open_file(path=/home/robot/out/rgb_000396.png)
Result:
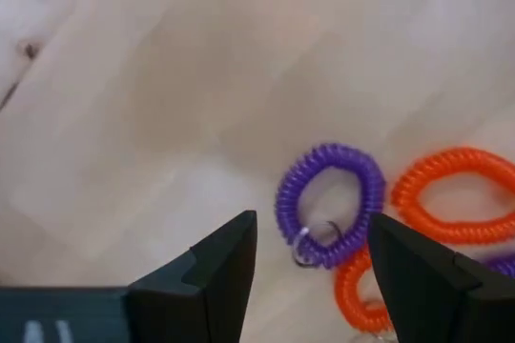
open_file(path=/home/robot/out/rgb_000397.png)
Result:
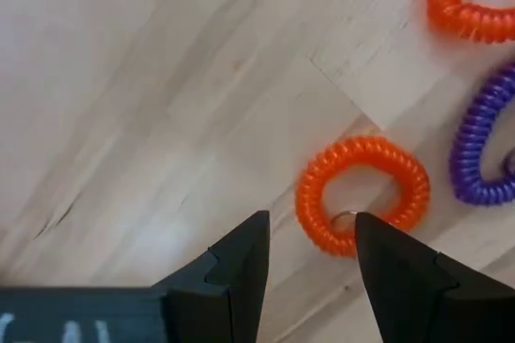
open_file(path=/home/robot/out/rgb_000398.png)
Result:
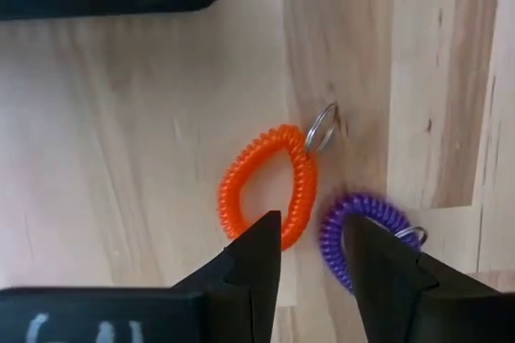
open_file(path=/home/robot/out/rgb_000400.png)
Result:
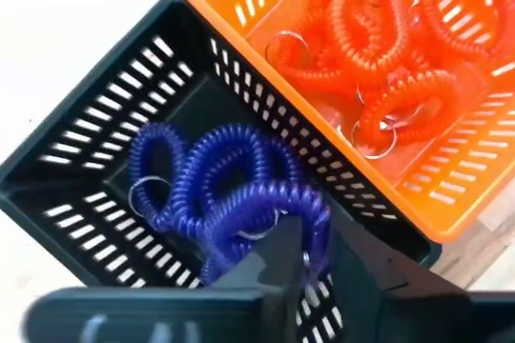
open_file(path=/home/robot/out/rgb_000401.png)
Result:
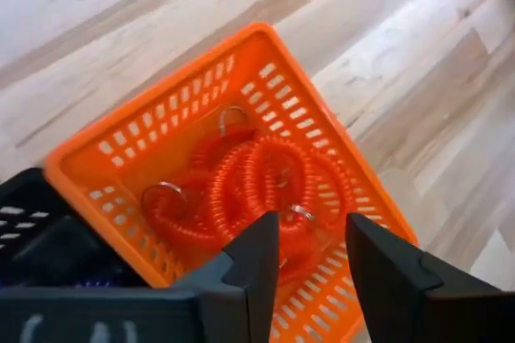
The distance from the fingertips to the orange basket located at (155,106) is 9 cm.
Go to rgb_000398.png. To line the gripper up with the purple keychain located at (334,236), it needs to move 1 cm to the right.
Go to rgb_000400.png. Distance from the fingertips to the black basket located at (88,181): 13 cm.
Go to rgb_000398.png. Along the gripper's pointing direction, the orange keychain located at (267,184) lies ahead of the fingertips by 3 cm.
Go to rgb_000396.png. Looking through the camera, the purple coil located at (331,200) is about 14 cm away.
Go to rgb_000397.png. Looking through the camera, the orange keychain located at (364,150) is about 12 cm away.
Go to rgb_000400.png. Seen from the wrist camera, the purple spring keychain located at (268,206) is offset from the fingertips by 2 cm to the left.
